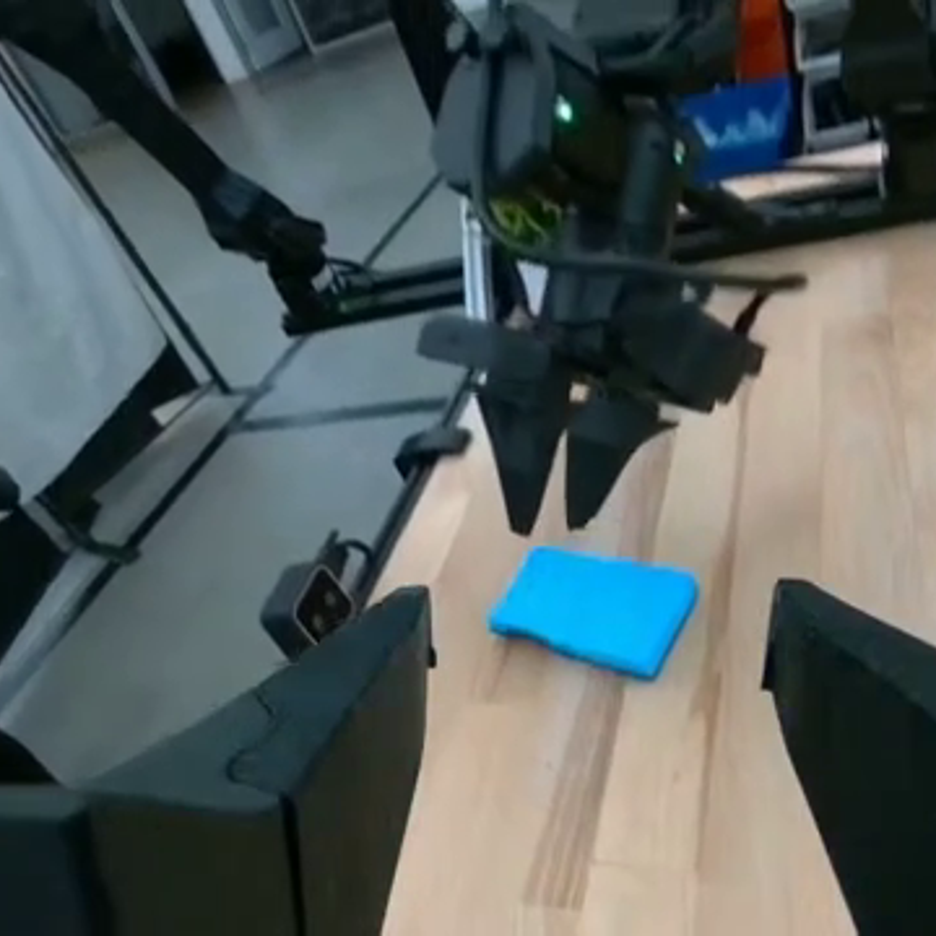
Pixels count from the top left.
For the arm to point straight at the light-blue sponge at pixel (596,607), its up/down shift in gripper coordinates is 172 mm down.
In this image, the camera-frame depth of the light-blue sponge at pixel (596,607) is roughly 452 mm.
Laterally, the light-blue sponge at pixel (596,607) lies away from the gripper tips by 35 mm right.
